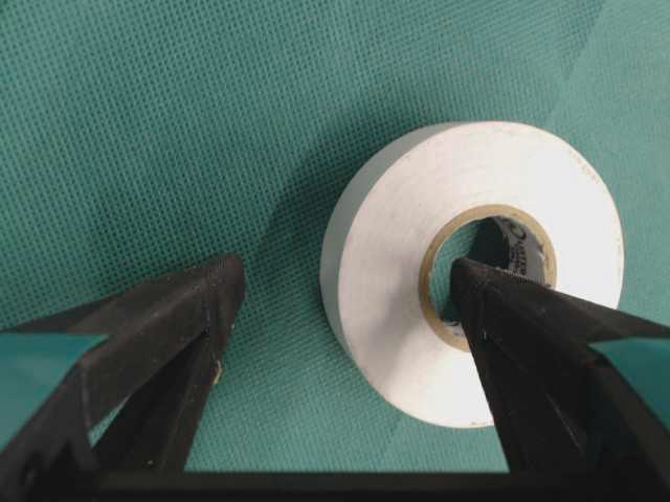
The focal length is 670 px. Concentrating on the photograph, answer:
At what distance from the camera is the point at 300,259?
0.545ft

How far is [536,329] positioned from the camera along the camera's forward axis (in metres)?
0.113

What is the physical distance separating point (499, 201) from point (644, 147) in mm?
60

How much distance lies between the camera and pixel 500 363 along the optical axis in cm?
13.8

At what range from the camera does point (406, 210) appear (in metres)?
0.152

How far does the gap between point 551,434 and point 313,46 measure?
100 mm

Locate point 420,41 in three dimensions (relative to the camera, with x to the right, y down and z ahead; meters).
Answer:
(0.024, -0.051, 0.164)

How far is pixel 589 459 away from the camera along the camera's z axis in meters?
0.096

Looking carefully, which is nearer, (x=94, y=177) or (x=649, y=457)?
(x=649, y=457)

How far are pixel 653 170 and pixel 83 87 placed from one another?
154mm

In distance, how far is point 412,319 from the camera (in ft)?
0.512

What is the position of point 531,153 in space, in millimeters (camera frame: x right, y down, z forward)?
(49, -22, 157)

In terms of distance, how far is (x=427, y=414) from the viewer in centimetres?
16.2

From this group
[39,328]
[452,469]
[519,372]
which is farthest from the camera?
[452,469]

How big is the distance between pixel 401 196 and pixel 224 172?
1.65 inches

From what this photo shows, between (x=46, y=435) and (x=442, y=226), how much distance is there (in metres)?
0.098

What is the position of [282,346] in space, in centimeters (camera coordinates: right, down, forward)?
(-1.0, 2.5, 16.9)

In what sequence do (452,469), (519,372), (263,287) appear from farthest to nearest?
(452,469), (263,287), (519,372)

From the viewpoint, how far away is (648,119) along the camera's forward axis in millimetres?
186

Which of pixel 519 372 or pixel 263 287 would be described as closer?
pixel 519 372

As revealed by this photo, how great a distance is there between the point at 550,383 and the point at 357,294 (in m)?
0.054

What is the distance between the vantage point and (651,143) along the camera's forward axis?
0.187 m

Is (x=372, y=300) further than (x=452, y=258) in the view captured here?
No
